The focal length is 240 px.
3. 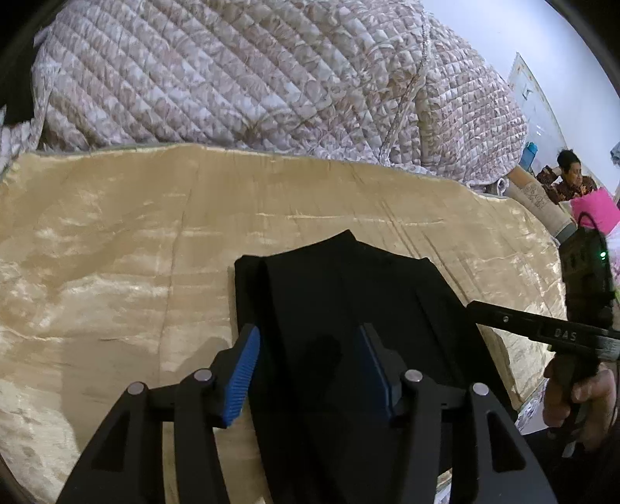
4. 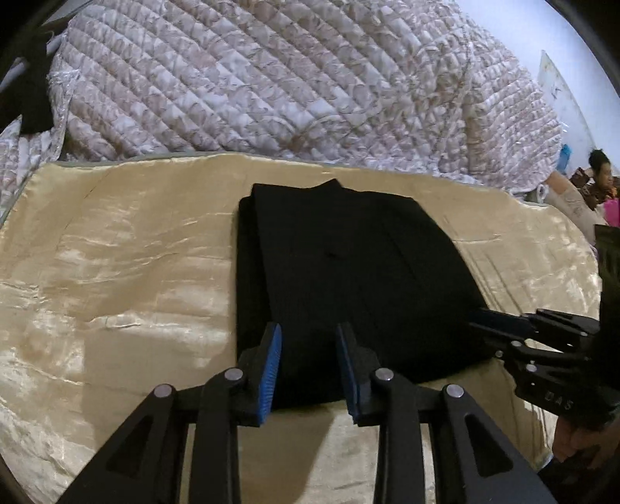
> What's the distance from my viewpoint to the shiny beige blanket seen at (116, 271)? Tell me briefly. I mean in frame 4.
Roughly 17.0 cm from the viewpoint.
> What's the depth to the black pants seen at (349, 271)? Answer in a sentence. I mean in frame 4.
It's 16.9 cm away.
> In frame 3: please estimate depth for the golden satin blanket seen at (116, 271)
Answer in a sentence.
Its depth is about 15.7 cm.
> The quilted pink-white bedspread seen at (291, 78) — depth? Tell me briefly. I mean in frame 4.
29.4 cm or so.
